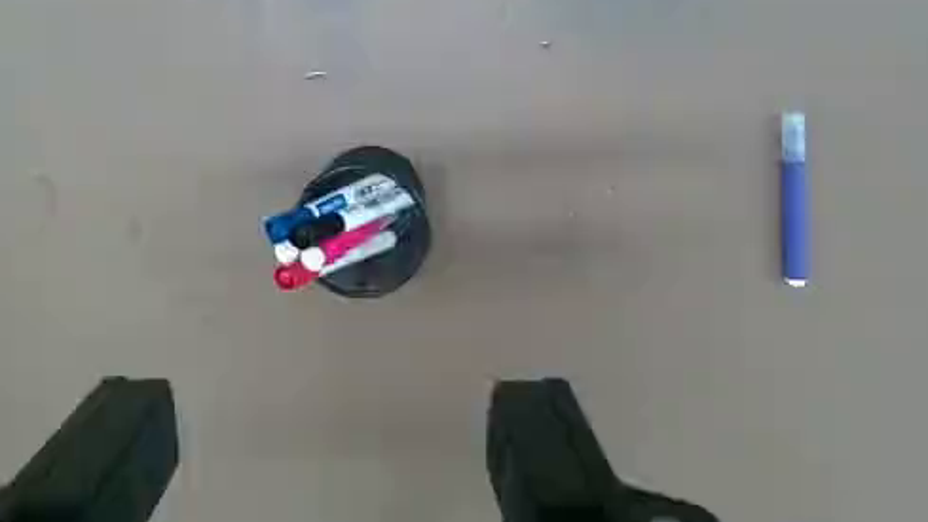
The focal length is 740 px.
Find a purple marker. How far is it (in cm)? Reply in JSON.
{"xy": [794, 185], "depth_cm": 54.6}
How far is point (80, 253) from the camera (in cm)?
59.1
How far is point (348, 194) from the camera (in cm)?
49.0
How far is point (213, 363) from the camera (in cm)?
60.1
